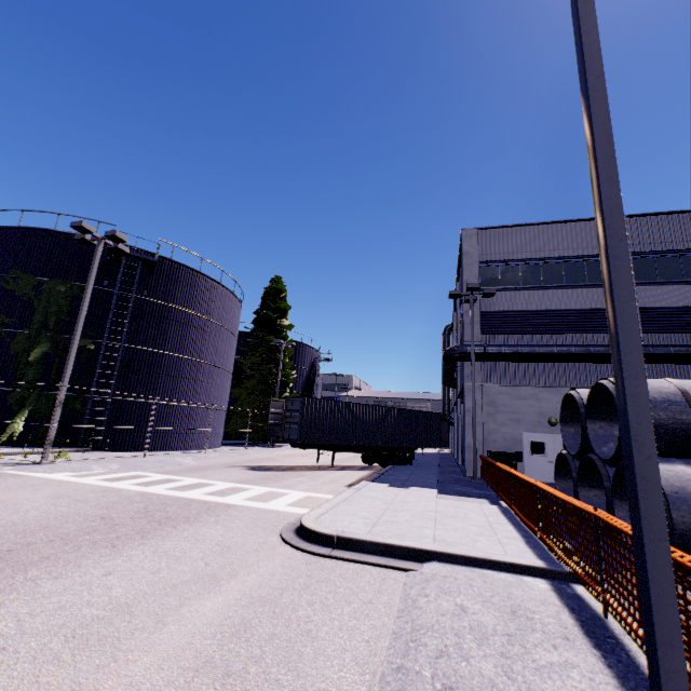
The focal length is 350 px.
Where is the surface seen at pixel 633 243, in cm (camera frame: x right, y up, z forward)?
(1636, 580, 1964)

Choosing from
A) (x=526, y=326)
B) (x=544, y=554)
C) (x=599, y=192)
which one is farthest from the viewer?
(x=526, y=326)

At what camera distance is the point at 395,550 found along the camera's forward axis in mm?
6199

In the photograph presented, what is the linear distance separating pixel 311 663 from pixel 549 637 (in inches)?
105

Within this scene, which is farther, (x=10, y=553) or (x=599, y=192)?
(x=10, y=553)

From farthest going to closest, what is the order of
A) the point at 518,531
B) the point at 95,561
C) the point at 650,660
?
the point at 518,531 → the point at 95,561 → the point at 650,660

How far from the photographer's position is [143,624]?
3.80 metres

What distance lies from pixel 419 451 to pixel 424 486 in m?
27.1

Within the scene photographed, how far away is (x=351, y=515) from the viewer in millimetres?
8125

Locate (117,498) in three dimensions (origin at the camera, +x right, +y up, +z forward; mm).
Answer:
(-6191, -4142, 9367)

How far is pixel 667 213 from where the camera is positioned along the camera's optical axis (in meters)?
19.4

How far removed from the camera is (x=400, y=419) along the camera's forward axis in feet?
72.6

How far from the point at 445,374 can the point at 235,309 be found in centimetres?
1762

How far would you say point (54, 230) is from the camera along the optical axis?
789 inches

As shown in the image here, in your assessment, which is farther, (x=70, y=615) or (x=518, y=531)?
(x=518, y=531)

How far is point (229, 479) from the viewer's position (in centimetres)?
1351

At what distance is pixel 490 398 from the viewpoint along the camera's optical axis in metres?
19.6

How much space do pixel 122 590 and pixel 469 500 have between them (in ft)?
34.6

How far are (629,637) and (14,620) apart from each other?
6.85 meters

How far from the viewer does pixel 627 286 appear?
3.22 m

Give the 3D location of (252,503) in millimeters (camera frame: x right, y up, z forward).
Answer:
(-2650, -4489, 9805)

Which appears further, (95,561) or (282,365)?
(282,365)

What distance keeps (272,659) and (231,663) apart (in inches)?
15.2
